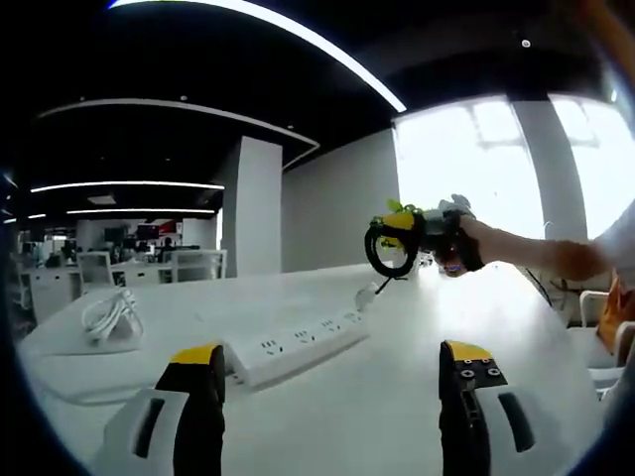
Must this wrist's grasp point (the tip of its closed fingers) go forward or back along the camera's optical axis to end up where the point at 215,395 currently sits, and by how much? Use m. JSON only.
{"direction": "back", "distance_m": 0.066}

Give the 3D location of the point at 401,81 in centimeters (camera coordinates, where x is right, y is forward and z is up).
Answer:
(85.0, 172.3, 193.5)

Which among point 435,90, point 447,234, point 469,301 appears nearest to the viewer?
point 447,234

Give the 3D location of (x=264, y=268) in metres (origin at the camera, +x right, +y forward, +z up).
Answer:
(-0.852, 2.750, -0.247)

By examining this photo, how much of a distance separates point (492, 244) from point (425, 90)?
8.631ft

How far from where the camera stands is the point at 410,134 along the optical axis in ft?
7.343

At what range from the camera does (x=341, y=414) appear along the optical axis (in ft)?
0.421

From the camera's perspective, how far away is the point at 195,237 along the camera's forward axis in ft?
13.502

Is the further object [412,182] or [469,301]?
[412,182]

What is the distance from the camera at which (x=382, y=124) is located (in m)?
2.454

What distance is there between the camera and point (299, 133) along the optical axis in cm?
273.1

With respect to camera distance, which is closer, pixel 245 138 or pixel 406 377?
pixel 406 377

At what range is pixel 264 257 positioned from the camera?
9.016 ft

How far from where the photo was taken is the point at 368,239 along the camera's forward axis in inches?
14.22

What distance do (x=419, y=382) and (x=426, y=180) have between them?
245.5cm

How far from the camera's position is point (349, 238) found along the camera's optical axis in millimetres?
2803

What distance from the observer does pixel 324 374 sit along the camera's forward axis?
0.623 ft

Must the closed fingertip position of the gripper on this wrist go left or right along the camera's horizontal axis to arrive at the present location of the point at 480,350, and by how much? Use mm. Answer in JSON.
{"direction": "right", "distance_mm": 82}

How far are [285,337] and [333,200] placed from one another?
9.434 ft

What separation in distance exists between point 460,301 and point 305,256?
3.020 metres

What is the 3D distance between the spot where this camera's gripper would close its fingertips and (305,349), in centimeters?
10.0

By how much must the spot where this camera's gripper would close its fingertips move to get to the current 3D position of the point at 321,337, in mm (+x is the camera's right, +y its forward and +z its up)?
(-4, 106, -52)

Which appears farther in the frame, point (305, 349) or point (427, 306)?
point (427, 306)

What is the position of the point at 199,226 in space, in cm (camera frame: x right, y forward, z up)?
(-294.5, 419.5, 54.2)

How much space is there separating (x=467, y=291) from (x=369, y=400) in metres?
0.498

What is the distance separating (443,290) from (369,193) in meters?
2.253

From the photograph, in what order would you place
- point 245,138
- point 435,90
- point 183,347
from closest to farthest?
1. point 183,347
2. point 435,90
3. point 245,138
